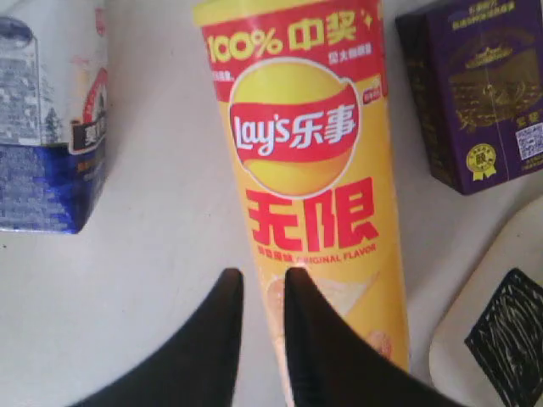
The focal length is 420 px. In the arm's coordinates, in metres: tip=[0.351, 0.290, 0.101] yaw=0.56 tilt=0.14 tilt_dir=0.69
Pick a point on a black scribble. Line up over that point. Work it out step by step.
Black scribble: at (504, 341)
Going straight down, the gripper lands at: (250, 224)
Gap right in the picture ≈ 0.123 m
Gap up in the picture ≈ -0.064 m
Picture right, in the arm's axes = (cos(yaw), sin(yaw)) = (cos(0.56), sin(0.56)) = (0.847, 0.531)
Picture up, in the arm's axes = (-sin(yaw), cos(yaw)) = (-0.531, 0.847)
Move = gap right * picture right + gap up * picture up = 0.123 * (0.847, 0.531) + (-0.064) * (-0.531, 0.847) = (0.138, 0.011) m
Target = tip + move = (0.351, 0.290) + (0.138, 0.011) = (0.489, 0.301) m
Length of the move = sqrt(0.138^2 + 0.011^2) = 0.138 m
Lined up already (within 0.02 m)? 0.138 >= 0.02, so no
